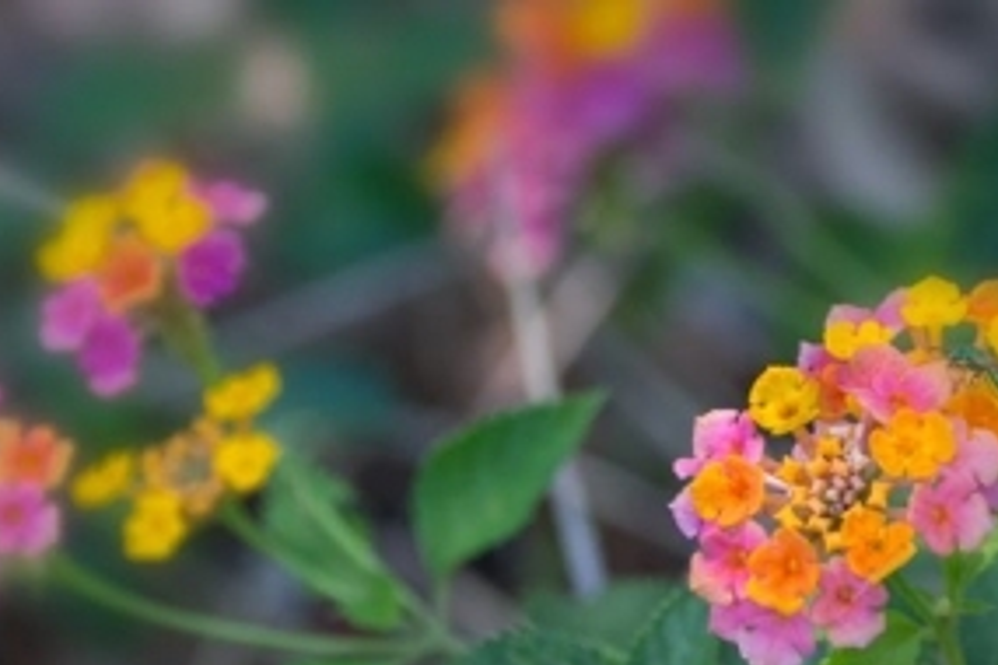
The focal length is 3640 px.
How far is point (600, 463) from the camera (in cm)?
42.4
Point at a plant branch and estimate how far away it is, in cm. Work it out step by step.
Location: (218, 624)
Endpoints: (50, 575), (414, 652)
Size in pixels = sqrt((414 - 50)^2 + (652 - 575)^2) = 372 px
Actual size ≈ 3.3 cm
Distance from the camera = focal length * actual size / size in pixels = 3640 * 3.3 / 372 = 32.3 cm
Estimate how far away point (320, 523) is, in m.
0.316
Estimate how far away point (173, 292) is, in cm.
32.0
